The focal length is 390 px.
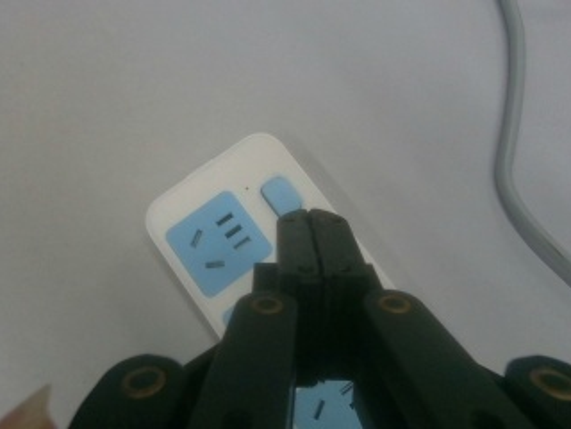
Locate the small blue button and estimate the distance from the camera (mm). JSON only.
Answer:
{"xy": [281, 192], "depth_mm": 168}

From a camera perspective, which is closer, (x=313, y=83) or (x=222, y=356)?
(x=222, y=356)

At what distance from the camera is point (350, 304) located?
0.274ft

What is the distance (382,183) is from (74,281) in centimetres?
16.1

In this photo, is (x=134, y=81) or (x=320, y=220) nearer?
(x=320, y=220)

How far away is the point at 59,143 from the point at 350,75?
6.21 inches

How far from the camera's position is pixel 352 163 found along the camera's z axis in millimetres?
202

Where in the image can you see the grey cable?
(505, 179)

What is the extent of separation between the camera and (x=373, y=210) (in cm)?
19.8

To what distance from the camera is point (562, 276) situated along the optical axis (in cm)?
19.5

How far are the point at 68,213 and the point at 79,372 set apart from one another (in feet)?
0.250

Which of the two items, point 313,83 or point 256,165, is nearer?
point 256,165

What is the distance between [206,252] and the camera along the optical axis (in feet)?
0.529

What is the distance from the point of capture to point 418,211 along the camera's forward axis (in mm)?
199

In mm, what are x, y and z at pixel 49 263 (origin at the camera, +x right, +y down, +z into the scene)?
(-116, 24, 185)

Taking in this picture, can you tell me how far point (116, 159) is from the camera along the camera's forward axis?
0.197 m

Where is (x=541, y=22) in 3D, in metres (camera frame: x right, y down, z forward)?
(0.145, -0.109, 0.222)

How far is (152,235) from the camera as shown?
0.533 ft

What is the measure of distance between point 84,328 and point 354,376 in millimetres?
150
